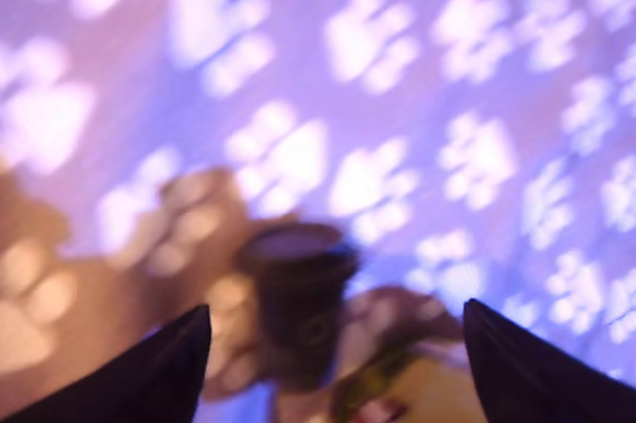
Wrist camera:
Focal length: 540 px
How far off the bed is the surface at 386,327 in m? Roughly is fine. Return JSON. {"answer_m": 0.00}
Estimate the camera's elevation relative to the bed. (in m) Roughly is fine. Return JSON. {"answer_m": 0.15}
